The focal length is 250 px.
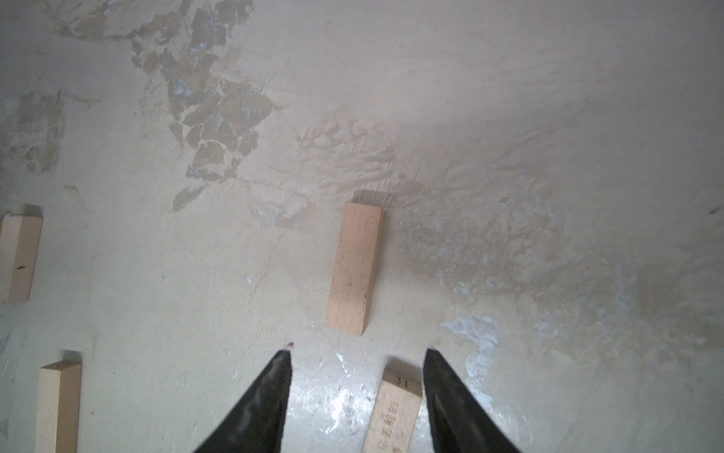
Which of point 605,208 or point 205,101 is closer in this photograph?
point 605,208

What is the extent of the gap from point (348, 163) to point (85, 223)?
25.3cm

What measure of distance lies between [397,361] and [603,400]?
4.38 inches

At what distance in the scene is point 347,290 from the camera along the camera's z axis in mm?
162

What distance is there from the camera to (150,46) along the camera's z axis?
0.231m

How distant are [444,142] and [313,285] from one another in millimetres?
127

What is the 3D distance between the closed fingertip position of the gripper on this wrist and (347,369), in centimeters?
8.8

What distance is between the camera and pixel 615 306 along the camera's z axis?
0.460 feet

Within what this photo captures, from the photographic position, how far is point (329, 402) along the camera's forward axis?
173 mm

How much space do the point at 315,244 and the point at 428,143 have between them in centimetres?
10.1

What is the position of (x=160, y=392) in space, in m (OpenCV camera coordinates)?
(-0.157, 0.126, 0.203)

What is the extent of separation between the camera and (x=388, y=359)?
0.545 ft

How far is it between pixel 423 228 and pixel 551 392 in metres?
0.112

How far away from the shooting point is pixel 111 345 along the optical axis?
217 mm

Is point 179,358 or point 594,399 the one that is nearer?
point 594,399

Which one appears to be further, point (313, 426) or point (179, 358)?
point (179, 358)

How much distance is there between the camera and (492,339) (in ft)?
0.502

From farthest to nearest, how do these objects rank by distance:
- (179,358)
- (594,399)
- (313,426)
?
(179,358) → (313,426) → (594,399)

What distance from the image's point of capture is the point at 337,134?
18.4cm

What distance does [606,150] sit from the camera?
0.146 m

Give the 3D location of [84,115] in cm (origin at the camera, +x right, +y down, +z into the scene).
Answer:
(-26.1, -9.6, 24.4)

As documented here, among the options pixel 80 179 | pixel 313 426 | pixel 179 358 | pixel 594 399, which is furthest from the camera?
pixel 80 179

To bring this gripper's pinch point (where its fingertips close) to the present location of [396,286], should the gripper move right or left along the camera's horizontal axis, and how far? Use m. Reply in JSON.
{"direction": "right", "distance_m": 0.027}

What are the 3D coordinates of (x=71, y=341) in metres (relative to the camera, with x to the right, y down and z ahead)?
(-0.256, 0.099, 0.228)

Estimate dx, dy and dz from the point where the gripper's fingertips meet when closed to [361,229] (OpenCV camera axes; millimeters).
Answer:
(4, -46, 69)

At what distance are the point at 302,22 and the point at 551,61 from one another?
0.174 meters

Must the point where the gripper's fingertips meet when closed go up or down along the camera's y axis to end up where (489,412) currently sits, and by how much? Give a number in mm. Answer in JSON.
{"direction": "down", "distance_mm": 54}
